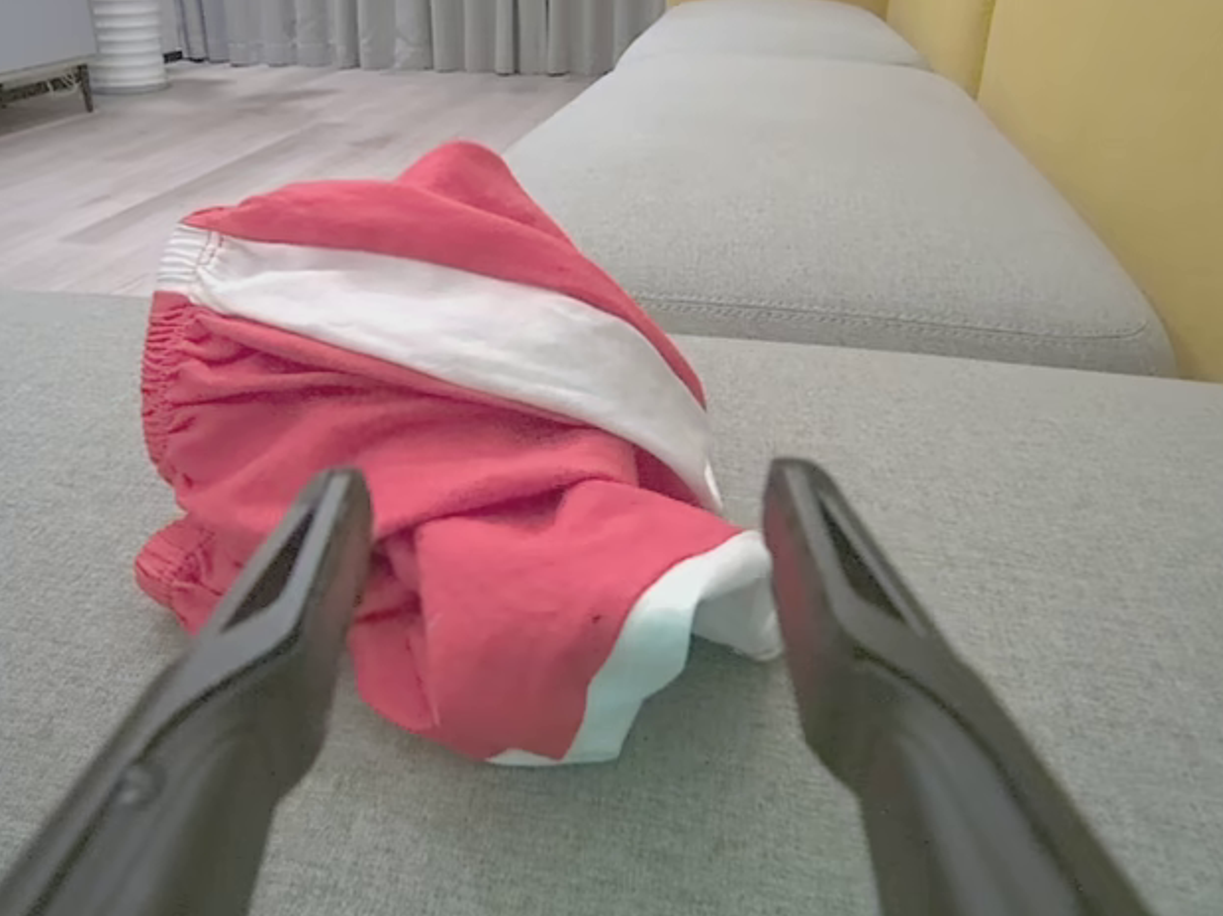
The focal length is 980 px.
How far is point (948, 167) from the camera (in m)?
0.891
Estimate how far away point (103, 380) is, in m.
0.408
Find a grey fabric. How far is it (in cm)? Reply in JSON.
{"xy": [794, 192], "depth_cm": 76.5}
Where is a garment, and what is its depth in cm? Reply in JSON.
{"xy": [398, 335], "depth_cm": 23.9}
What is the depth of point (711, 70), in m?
1.339
